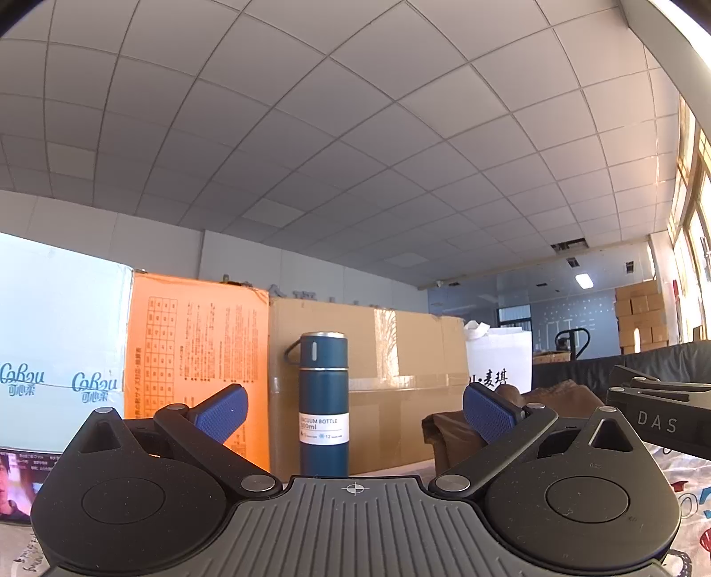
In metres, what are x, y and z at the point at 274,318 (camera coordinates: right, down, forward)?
(-0.114, 0.018, 0.452)

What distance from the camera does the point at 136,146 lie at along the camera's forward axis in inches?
78.90

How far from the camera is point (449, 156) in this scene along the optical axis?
7.890ft

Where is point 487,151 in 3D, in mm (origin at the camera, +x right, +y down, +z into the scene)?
(1035, -1220, 2279)

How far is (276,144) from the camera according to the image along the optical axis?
2274 mm

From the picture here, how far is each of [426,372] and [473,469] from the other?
20.19 inches

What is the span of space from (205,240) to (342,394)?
12.624ft

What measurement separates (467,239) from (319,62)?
2980mm

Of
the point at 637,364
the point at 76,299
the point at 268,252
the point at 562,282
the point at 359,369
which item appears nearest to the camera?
the point at 76,299

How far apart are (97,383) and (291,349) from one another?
263 millimetres

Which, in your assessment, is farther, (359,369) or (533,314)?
(533,314)

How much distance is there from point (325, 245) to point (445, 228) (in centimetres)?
153.7

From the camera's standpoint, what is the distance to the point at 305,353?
0.40 metres

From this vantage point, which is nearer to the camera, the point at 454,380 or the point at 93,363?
the point at 93,363

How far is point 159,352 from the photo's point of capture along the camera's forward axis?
0.34 metres

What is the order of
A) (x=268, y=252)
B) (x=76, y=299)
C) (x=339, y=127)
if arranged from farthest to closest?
(x=268, y=252) → (x=339, y=127) → (x=76, y=299)

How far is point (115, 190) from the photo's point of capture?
2.55 meters

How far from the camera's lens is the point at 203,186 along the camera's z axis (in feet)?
9.04

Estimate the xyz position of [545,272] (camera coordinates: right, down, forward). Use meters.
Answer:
(3.021, -0.531, 4.694)

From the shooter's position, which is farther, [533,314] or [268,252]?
[533,314]

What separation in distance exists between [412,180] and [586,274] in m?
3.71

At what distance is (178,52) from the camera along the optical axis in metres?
1.26

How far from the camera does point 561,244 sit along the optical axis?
3.86 meters
